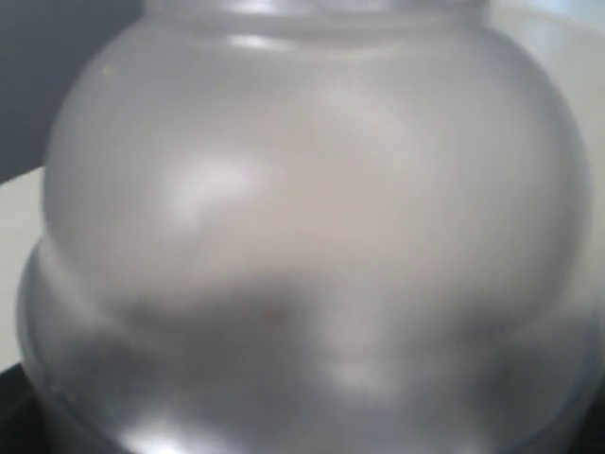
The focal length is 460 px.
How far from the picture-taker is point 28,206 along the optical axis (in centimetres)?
46.2

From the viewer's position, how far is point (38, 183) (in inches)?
19.08
